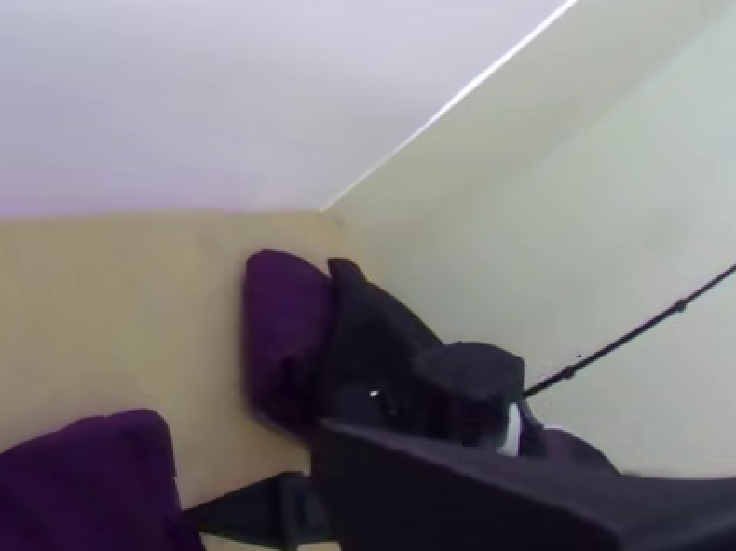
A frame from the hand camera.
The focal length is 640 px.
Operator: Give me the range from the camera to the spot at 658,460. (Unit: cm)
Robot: About 196.9 cm.
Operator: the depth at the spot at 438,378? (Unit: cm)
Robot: About 40.1 cm.
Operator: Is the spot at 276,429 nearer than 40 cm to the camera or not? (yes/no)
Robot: No.
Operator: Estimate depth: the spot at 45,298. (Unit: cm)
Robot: About 46.1 cm.
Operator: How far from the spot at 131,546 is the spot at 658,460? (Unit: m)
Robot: About 2.025 m.
